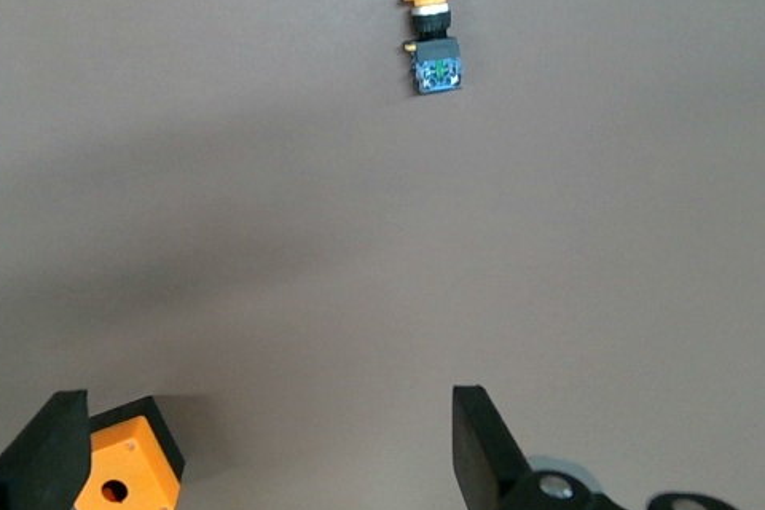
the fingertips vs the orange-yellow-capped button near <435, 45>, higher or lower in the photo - lower
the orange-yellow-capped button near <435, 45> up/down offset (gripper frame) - up: 5 inches
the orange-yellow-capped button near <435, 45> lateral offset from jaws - right: 4 inches
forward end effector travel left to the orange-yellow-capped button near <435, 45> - 12 inches
